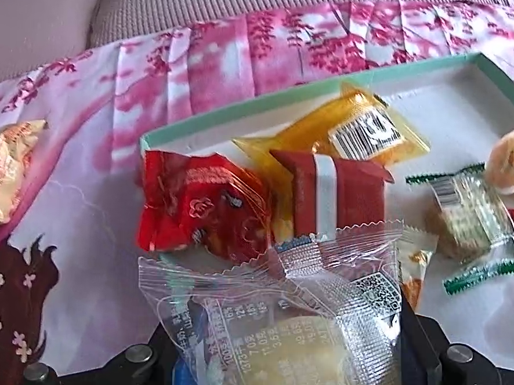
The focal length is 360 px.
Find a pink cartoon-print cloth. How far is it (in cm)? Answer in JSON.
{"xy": [59, 232], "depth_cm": 20.4}
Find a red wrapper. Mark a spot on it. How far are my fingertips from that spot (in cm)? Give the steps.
Where the fingertips would meet: at (294, 288), depth ≈ 13.1 cm
Red wrapper: at (210, 203), depth ≈ 16.7 cm
Forward = object depth − fingertip depth = 16.7 − 13.1 = 3.6 cm
Right of the fingertips ≈ -4.0 cm
Down from the fingertips ≈ -3.1 cm
Straight-line distance = √(forward² + right² + down²) = √(3.6² + (-4.0)² + (-3.1)²) = 6.2 cm
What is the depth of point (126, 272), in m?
0.19
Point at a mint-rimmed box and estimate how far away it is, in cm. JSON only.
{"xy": [462, 104], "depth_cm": 27.3}
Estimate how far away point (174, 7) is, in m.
0.35
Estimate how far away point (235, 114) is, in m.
0.23
